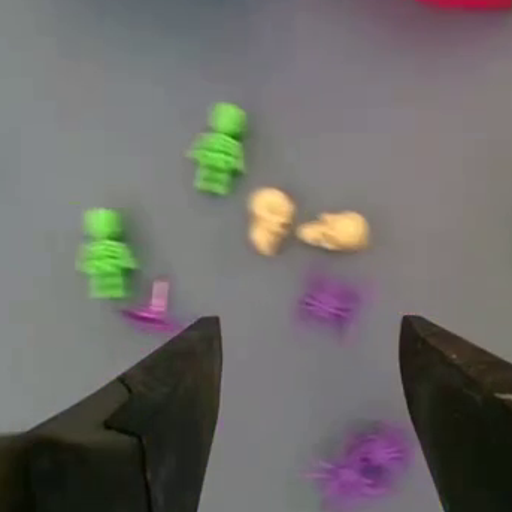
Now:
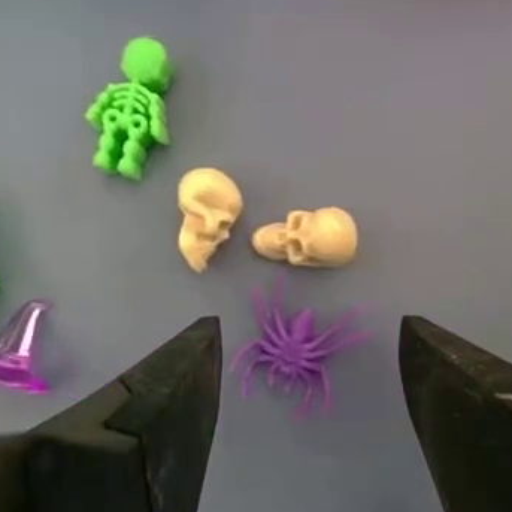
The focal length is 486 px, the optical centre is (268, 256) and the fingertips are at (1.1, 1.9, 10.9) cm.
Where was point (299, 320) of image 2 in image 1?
[332, 285]
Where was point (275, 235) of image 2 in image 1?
[311, 229]
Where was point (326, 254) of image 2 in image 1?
[347, 243]
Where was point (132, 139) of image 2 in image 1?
[221, 171]
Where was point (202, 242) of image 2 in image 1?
[270, 236]
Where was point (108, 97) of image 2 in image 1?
[202, 143]
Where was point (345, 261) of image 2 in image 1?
[361, 248]
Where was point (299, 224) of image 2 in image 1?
[327, 223]
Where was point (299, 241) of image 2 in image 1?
[328, 234]
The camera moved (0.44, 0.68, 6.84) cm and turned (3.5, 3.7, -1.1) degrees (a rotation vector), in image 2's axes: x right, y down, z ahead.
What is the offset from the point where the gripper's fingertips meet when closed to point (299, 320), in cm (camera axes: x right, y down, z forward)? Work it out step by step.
Same point in image 1: (332, 285)
Lens distortion: small
With the camera's turn undone = (332, 285) rotated by (-3.5, -3.7, 1.1) degrees = (300, 316)
Parallax in y = 316 - 320 = -4 px, too small to triangulate
Depth by eye ≈ 11.9 cm
Right of the camera = (x - centre x) * depth / focal length = (299 - 268) * 11.9 / 486 = 0.8 cm
Down from the camera = (y - centre y) * depth / focal length = (320 - 256) * 11.9 / 486 = 1.6 cm
Offset = (right, down, depth) - fingertips = (0.8, 1.6, 11.9) - (1.1, 1.9, 10.9) = (-0.3, -0.3, 1.0) cm
Would the fingertips close on that exact spot? maybe
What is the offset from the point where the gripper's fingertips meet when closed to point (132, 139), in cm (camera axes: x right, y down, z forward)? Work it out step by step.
Same point in image 1: (221, 171)
Lens distortion: small
With the camera's turn undone = (221, 171) rotated by (-3.5, -3.7, 1.1) degrees = (191, 200)
Parallax in y = 200 - 139 = 61 px
Pixels from centre = 200 - 256 = -56 px
Depth = (focal length * move down - pixels from centre * move ahead) / parallax = (486 * 0.68 - (-56) * 6.84) / 61 = (330.48 - (-383.04)) / 61 = 713.52 / 61 = 11.7 cm
Right of the camera = (x - centre x) * depth / focal length = (132 - 268) * 11.7 / 486 = -3.3 cm
Down from the camera = (y - centre y) * depth / focal length = (139 - 256) * 11.7 / 486 = -2.8 cm
Offset = (right, down, depth) - fingertips = (-3.3, -2.8, 11.7) - (1.1, 1.9, 10.9) = (-4.4, -4.7, 0.8) cm
Would the fingertips close on that exact spot? no
